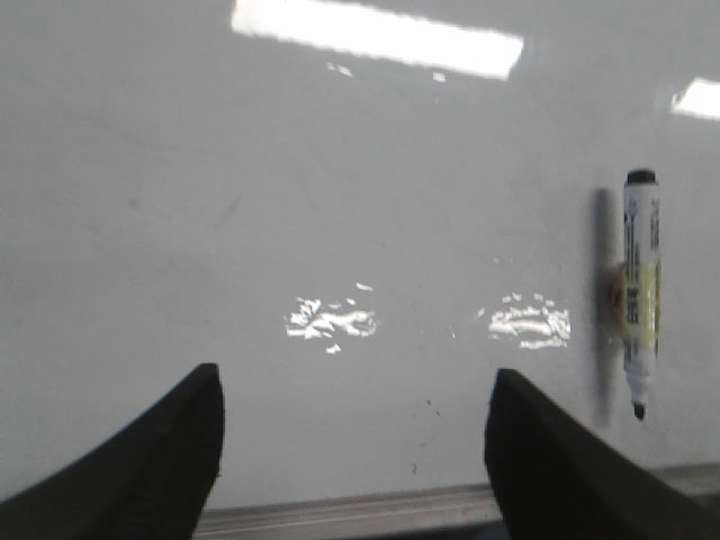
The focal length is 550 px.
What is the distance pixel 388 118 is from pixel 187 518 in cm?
19.6

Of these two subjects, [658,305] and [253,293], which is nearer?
[253,293]

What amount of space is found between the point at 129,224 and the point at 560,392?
0.730ft

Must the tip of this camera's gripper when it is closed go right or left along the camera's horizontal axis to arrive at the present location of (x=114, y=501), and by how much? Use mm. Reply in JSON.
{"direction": "left", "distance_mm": 29}

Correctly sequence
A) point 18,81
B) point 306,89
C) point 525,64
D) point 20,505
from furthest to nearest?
point 525,64, point 306,89, point 18,81, point 20,505

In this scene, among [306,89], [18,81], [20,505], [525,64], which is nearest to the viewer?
[20,505]

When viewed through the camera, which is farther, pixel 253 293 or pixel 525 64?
pixel 525 64

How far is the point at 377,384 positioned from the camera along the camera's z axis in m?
0.254

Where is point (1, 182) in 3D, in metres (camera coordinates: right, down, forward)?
(-0.129, -0.023, 0.202)

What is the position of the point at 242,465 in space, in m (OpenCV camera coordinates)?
(-0.049, 0.091, 0.234)

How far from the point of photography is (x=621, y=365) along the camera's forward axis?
0.995ft

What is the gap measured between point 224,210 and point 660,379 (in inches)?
10.11

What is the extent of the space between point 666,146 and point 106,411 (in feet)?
1.005

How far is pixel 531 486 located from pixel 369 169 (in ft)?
0.579

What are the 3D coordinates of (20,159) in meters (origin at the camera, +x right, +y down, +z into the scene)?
(-0.124, -0.032, 0.204)

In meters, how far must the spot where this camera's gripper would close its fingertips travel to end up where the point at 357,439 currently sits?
0.144

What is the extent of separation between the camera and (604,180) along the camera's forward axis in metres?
0.295

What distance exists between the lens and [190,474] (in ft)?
0.298

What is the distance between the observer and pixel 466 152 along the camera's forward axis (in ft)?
0.876

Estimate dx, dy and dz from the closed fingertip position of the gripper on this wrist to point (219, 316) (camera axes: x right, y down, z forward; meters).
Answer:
(-0.058, -0.004, 0.113)

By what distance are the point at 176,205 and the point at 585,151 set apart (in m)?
0.205

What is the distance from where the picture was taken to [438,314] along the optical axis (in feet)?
0.864

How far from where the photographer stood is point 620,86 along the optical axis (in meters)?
0.297

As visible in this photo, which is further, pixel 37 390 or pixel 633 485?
pixel 37 390

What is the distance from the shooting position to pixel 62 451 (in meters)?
0.211

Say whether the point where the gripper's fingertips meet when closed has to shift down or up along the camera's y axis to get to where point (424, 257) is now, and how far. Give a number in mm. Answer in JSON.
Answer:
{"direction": "up", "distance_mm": 29}

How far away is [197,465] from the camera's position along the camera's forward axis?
94 mm
